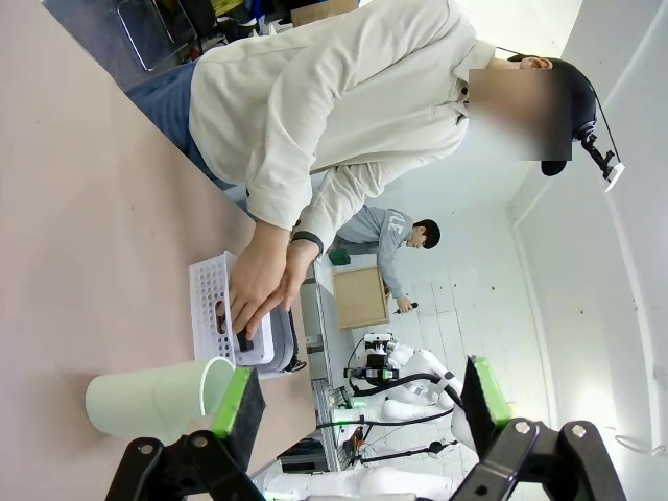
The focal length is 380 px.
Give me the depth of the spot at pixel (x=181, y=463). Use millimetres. approx. 88 mm
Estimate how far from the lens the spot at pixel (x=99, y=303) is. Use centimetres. approx. 37.6 cm
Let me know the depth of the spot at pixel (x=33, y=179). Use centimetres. approx. 29.5 cm
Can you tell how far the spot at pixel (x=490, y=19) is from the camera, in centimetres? approx. 183.9 cm
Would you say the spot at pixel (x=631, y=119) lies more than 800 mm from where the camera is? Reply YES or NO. YES
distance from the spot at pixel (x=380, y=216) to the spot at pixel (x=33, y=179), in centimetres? approx. 232.4 cm
